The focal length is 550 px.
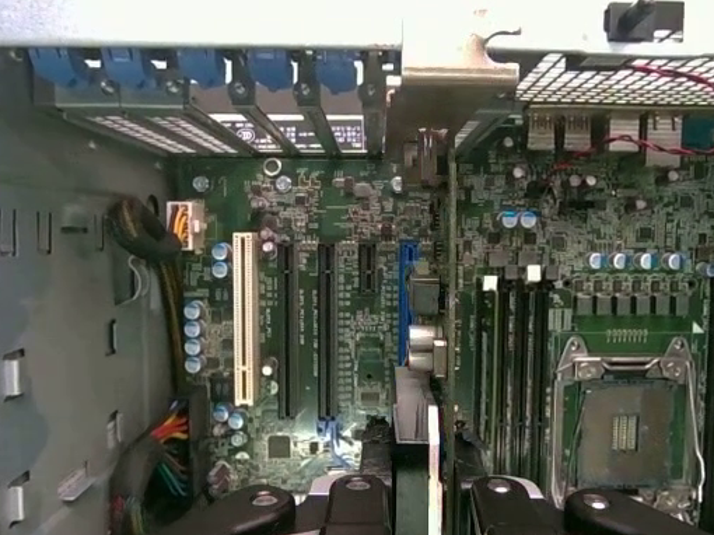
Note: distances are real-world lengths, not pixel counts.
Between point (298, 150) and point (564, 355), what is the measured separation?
6.72 inches

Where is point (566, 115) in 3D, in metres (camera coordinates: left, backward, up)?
(-0.099, -0.255, 0.072)

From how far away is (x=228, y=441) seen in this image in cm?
28.8

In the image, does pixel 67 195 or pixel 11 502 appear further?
pixel 67 195

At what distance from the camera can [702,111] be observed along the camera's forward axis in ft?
0.788

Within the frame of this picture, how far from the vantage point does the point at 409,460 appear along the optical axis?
12.8cm

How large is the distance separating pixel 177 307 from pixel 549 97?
20.2 centimetres

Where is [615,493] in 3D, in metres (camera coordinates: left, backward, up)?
(-0.049, -0.100, -0.043)

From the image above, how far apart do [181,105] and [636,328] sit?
0.241 meters

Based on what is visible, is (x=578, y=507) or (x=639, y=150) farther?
(x=639, y=150)

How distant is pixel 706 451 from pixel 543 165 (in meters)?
0.174

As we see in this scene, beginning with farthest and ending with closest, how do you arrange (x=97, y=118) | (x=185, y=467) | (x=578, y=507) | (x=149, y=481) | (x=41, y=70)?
(x=185, y=467)
(x=149, y=481)
(x=97, y=118)
(x=41, y=70)
(x=578, y=507)

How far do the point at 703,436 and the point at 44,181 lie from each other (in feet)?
1.065

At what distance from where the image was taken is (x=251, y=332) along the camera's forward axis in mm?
278

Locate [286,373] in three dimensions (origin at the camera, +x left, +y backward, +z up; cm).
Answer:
(3.6, -28.5, -5.4)

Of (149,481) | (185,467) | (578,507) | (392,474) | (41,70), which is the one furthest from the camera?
(185,467)

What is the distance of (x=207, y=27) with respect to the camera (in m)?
0.133

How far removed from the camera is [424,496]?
0.411ft

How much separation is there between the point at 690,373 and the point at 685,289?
1.75 inches

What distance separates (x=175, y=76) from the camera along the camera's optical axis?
0.564 feet

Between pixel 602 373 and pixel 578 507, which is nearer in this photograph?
pixel 578 507

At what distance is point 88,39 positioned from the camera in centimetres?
13.5

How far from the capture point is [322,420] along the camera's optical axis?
0.938 ft
